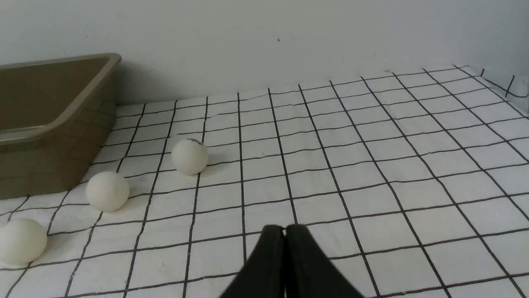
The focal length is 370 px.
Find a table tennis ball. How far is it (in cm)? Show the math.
Location: (22, 234)
Endpoints: (23, 218), (23, 264)
Size in the image = 264 - 218 = 46 px
Actual size ≈ 4.0 cm
Depth = focal length * actual size / size in the image = 370 * 4.0 / 46 = 32.2 cm
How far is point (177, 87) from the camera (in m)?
0.582
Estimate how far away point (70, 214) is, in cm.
38.6
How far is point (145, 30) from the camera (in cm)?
53.2
